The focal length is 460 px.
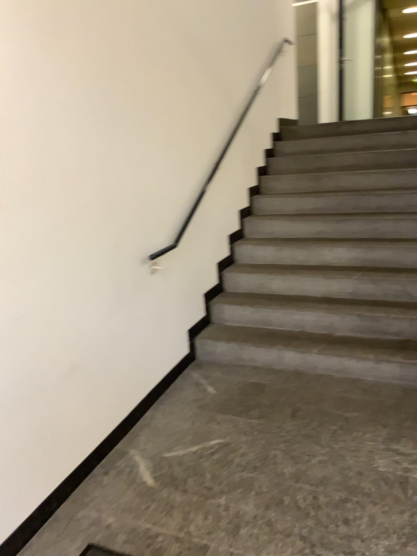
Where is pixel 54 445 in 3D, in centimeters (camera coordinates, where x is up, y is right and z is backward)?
(-73, -64, -193)

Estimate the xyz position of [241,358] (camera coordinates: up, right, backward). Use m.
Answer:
(-0.57, 0.22, -3.05)

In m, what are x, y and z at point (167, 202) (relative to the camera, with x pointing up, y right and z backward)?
(0.43, -0.25, -2.80)

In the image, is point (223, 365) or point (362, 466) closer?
point (362, 466)

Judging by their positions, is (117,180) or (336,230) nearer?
(117,180)

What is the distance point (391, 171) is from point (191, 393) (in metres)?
2.86

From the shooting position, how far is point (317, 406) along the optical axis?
101 inches

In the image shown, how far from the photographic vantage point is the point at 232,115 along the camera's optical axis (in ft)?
12.4

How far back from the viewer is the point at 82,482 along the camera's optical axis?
207 centimetres

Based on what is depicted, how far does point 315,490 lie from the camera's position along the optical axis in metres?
1.93

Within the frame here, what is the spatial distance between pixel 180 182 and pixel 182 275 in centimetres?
61

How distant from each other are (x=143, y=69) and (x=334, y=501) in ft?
7.50

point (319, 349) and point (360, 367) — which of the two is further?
point (319, 349)

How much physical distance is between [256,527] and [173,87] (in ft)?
7.85

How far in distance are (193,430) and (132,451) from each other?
0.34 metres

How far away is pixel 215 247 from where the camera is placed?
3541mm

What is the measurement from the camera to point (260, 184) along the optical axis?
4.72 m

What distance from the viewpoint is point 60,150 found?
1.90m

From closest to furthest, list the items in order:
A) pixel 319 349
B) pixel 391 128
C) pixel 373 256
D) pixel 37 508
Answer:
pixel 37 508
pixel 319 349
pixel 373 256
pixel 391 128

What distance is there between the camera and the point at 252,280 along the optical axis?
3582mm

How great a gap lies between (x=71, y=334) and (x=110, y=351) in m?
0.33

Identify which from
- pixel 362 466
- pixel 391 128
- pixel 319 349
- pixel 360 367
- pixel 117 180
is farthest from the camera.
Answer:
pixel 391 128

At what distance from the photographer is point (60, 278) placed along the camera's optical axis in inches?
76.0
